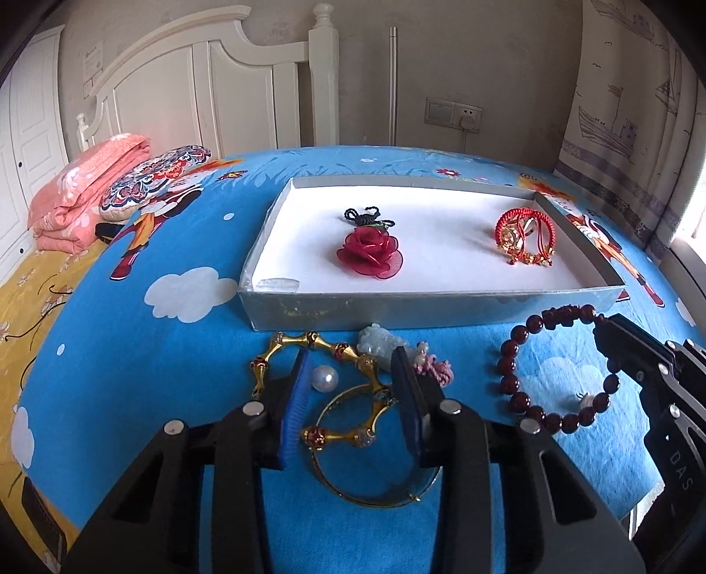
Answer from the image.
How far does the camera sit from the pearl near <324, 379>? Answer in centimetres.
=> 12.3 centimetres.
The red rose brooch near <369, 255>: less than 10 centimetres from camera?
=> No.
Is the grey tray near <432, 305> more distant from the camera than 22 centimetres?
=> No.
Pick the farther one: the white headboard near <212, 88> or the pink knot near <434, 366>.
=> The white headboard.
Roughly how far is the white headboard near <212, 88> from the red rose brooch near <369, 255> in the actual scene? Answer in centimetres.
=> 94.7 centimetres.
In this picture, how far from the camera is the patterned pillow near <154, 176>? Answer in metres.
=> 0.492 metres.
